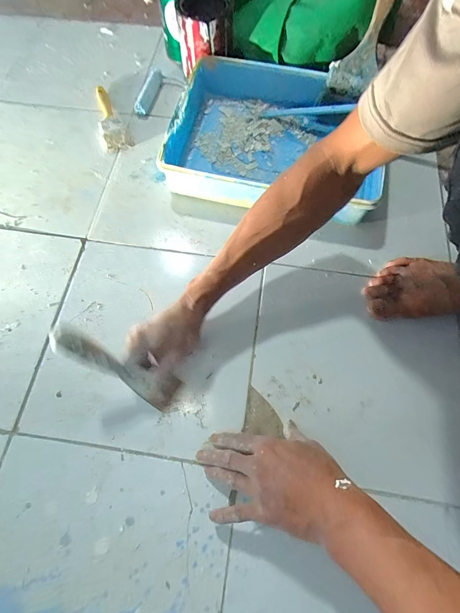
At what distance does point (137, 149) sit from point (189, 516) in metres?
0.605

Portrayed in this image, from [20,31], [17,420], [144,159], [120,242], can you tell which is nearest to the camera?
[17,420]

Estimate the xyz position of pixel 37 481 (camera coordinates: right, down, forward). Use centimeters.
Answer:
(-24.1, 21.9, 35.8)

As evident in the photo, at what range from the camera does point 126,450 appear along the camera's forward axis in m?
0.371

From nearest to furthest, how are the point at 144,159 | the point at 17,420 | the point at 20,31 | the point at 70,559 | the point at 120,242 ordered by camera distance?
the point at 70,559
the point at 17,420
the point at 120,242
the point at 144,159
the point at 20,31

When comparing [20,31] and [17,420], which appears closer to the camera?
[17,420]

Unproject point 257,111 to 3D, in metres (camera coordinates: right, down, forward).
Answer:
(0.055, -0.393, 0.575)

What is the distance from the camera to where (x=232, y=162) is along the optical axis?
0.535m

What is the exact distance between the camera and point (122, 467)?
364mm

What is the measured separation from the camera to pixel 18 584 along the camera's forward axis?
1.058 feet

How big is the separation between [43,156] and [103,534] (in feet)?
2.089

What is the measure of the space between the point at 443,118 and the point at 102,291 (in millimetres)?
449

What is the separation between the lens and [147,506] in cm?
34.9

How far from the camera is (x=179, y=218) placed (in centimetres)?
49.8

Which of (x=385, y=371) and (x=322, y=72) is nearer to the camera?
(x=385, y=371)

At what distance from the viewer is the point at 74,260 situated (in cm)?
46.7

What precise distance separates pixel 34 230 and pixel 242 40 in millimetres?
517

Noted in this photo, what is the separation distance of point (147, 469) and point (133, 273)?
0.283 meters

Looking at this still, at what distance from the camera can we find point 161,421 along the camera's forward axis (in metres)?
0.382

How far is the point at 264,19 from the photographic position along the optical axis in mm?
532

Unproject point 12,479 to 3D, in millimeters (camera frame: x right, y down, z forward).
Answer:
(-273, 218, 360)

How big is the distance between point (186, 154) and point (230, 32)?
0.248 meters
